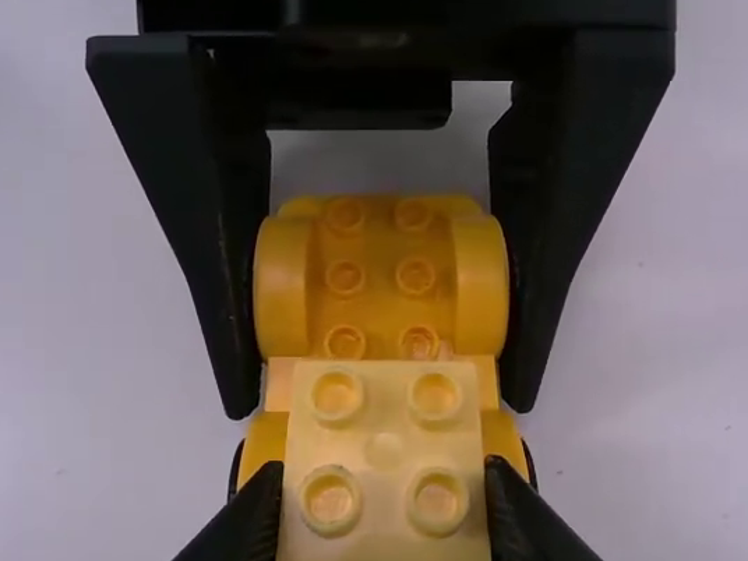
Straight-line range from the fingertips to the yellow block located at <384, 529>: 12 mm.
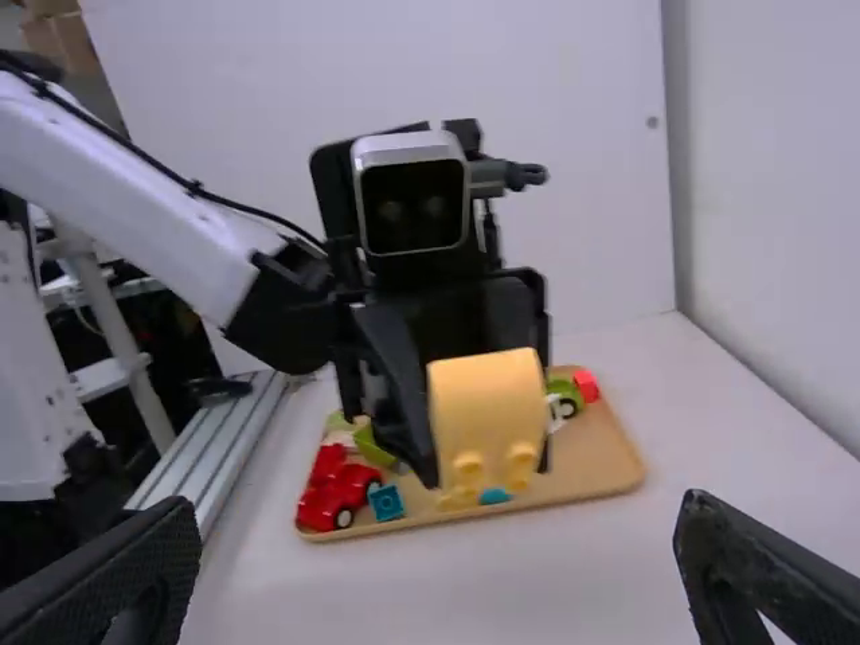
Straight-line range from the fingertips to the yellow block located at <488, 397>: 58 mm.
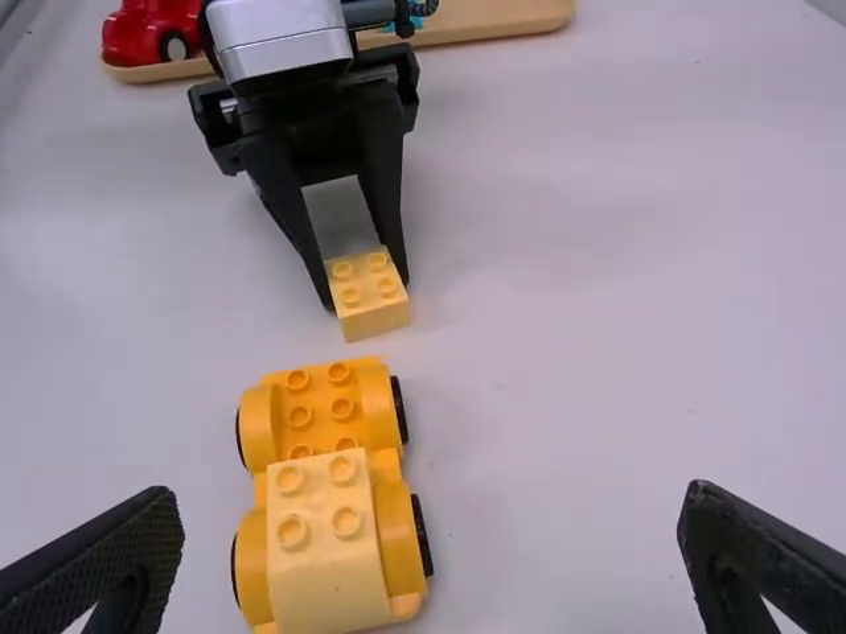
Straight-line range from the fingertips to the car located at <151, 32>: 428 mm.
